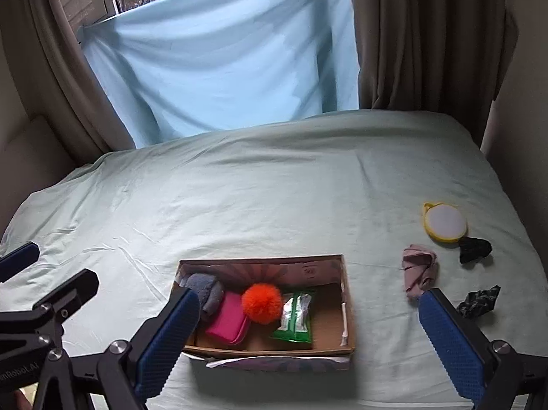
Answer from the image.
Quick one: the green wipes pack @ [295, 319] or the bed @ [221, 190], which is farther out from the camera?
The bed.

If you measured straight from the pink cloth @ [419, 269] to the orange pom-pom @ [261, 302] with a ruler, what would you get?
28.6 cm.

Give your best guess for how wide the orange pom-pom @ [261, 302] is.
7.1 cm.

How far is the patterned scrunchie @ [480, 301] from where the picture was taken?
36.8 cm.

